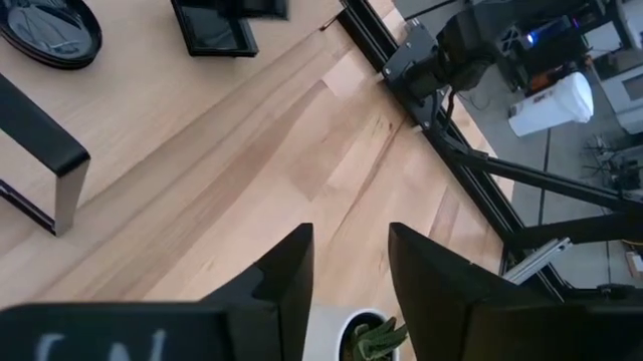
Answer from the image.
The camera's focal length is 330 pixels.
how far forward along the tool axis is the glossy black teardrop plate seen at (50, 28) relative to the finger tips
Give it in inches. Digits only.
5.1
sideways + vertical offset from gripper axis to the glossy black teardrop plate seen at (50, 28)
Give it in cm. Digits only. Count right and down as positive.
-18.5, -7.9
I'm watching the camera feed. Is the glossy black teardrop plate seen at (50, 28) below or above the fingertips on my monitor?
above
